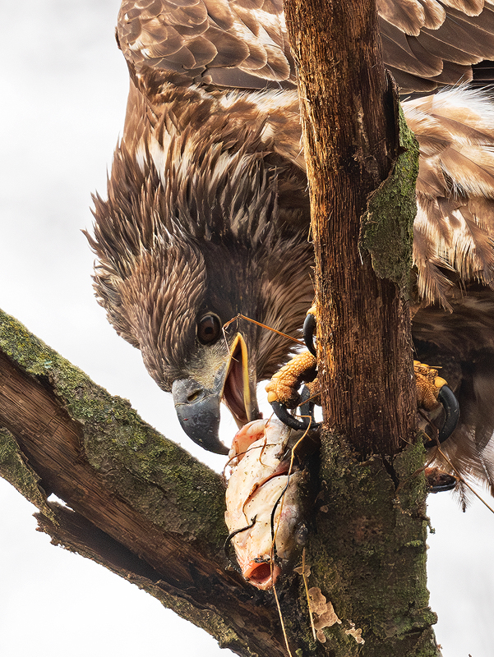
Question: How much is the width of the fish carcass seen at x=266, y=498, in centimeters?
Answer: 5

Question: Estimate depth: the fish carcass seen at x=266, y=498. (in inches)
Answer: 27

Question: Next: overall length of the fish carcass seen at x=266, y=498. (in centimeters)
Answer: 12

